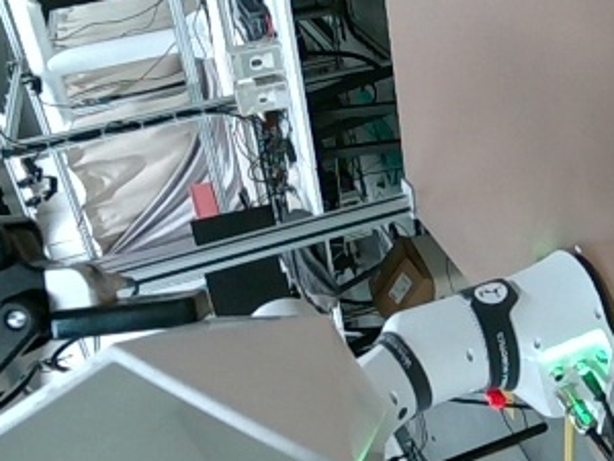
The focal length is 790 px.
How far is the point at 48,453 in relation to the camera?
0.182 meters

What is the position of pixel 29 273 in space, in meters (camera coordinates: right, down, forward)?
(-0.087, 0.014, 0.267)

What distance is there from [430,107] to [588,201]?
0.479 m

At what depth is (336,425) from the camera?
16.2 centimetres

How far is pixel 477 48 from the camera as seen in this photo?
3.409ft

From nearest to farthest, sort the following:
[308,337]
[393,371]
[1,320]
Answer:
[308,337] < [1,320] < [393,371]

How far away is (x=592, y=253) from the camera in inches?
34.09

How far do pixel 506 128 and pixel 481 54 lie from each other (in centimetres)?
10.4

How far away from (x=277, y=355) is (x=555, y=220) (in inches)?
32.14

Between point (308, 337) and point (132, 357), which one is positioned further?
point (308, 337)

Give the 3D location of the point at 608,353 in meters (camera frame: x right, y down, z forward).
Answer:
(0.336, 0.137, 0.845)

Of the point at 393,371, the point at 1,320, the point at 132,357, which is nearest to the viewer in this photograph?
the point at 132,357

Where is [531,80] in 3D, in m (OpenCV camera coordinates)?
(0.263, -0.176, 0.906)

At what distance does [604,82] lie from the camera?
2.465ft

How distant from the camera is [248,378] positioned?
171 millimetres

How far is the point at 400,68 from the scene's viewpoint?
1387 mm

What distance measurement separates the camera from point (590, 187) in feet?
2.729

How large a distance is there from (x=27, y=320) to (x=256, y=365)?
0.110m

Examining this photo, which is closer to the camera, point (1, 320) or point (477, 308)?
point (1, 320)

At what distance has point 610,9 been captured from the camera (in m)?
0.708

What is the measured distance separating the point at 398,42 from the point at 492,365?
27.31 inches

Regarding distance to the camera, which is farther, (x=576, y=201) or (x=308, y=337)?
(x=576, y=201)

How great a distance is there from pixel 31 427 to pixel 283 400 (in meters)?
0.055
